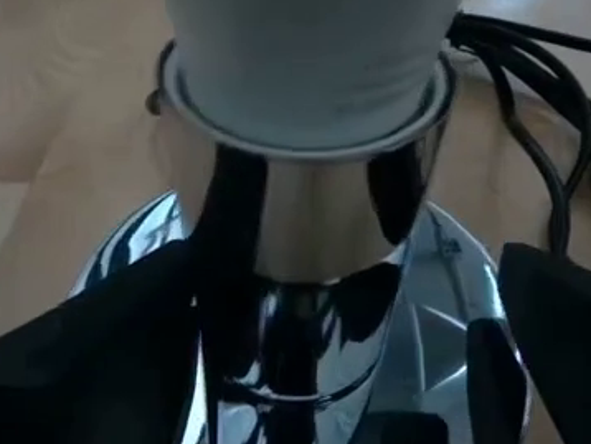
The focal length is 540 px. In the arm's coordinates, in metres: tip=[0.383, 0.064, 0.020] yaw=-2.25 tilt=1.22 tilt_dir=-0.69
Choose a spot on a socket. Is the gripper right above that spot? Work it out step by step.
Socket: pixel (301, 279)
Going straight down, the gripper lands at: (329, 348)
Error right in the picture: about -0.010 m
Error up in the picture: about -0.016 m (measured in the arm's xy plane; from this camera angle, the point appears above the landing spot)
Picture right, in the arm's axes = (cos(yaw), sin(yaw)) = (cos(-2.25), sin(-2.25)) = (-0.628, -0.778)
Picture up, in the arm's axes = (-sin(yaw), cos(yaw)) = (0.778, -0.628)
Move = error right * picture right + error up * picture up = -0.010 * (-0.628, -0.778) + (-0.016) * (0.778, -0.628) = (-0.006, 0.018) m
Target = tip + move = (0.383, 0.064) + (-0.006, 0.018) = (0.377, 0.082) m
Distance to move = sqrt((-0.006)^2 + 0.018^2) = 0.019 m
Lined up (within 0.02 m)? 0.019 < 0.02, so yes
